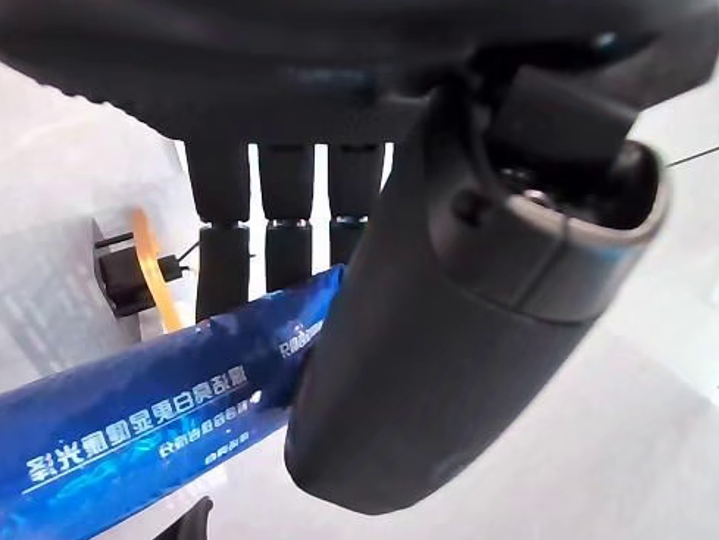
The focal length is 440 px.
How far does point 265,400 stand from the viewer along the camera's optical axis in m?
0.105

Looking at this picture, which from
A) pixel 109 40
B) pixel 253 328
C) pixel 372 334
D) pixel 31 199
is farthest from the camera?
pixel 31 199

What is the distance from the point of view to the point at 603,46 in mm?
50

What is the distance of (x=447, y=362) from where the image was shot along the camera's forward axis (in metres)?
0.065

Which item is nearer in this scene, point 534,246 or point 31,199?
point 534,246

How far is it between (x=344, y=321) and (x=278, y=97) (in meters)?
0.036

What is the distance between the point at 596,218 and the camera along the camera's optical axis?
0.186 ft

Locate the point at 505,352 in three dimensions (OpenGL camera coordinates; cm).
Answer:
(2.0, -1.1, -6.3)

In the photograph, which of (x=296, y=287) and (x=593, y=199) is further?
(x=296, y=287)

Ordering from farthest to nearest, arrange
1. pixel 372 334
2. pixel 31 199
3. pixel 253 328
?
pixel 31 199 > pixel 253 328 > pixel 372 334

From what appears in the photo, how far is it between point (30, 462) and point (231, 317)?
1.97 inches

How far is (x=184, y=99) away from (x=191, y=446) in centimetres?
7.2

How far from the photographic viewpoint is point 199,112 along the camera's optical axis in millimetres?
66

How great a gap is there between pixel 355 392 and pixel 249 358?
3.9 centimetres

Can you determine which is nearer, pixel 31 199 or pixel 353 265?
pixel 353 265

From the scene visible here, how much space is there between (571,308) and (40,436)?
0.309ft

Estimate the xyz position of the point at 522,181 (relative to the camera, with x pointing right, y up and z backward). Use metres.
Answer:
(0.020, 0.011, -0.056)

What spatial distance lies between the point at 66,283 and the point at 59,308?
0.128ft

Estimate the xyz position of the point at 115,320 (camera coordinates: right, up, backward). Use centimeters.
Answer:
(-36.1, -7.4, -62.7)

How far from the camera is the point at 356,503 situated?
9.3 cm

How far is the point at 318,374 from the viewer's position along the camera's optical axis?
8.3 cm

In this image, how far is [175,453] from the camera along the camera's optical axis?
9.2cm

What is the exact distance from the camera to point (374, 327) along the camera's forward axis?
6.8 centimetres
